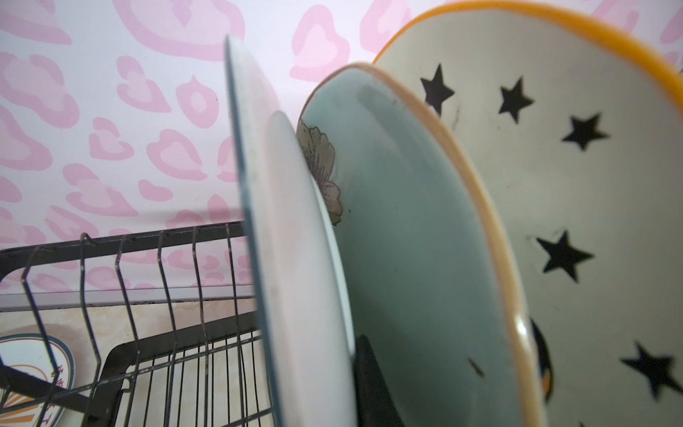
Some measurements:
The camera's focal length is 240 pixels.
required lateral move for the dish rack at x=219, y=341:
left
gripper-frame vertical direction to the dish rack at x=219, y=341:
down
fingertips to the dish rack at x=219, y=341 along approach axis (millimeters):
176
